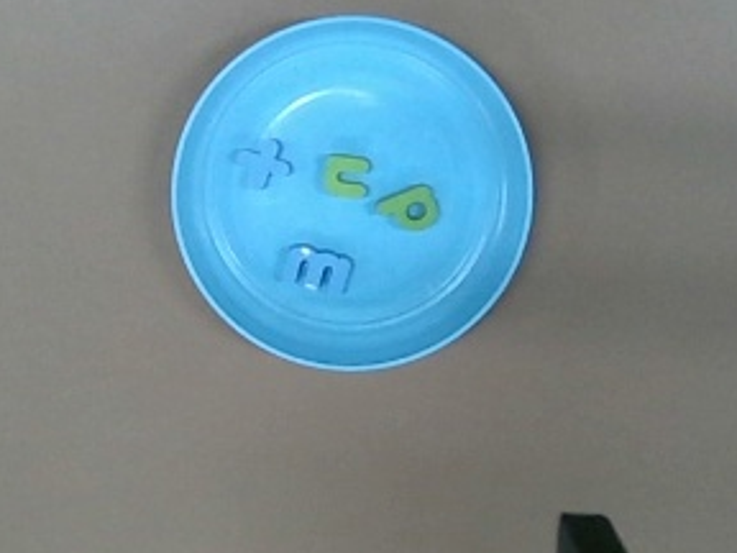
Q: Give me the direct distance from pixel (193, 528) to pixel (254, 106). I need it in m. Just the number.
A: 0.267
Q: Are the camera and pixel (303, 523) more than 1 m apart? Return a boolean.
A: False
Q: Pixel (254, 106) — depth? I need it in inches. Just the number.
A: 21.7
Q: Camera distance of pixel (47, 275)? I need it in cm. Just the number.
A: 57.7
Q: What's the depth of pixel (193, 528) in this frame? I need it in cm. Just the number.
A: 62.6
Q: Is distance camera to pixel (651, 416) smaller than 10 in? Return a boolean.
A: False
